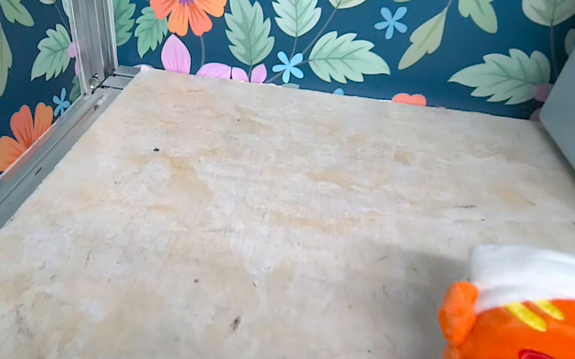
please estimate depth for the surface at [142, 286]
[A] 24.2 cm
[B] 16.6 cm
[A] 24.2 cm
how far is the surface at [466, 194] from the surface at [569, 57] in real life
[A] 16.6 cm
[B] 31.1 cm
[A] 16.6 cm
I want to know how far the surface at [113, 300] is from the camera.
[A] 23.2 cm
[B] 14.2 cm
[A] 23.2 cm
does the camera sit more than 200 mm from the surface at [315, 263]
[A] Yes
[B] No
[A] Yes
